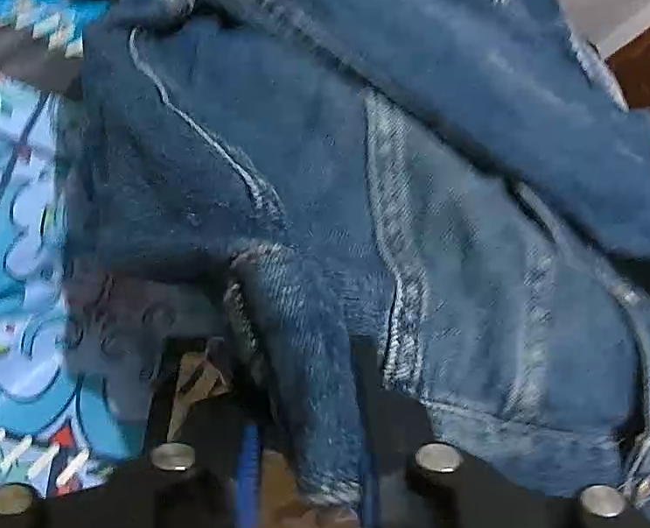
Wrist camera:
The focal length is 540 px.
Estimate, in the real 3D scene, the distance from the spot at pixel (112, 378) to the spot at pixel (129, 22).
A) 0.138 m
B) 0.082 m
A) 0.138 m
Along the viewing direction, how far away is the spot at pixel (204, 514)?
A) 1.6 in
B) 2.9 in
B) 2.9 in
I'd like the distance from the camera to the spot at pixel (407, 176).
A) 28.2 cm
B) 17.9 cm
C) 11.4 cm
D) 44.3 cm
B) 17.9 cm
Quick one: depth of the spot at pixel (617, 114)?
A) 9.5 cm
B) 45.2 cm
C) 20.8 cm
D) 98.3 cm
B) 45.2 cm
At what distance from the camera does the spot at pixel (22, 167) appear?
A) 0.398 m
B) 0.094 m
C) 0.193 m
C) 0.193 m
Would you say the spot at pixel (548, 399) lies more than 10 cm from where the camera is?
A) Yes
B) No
A) Yes
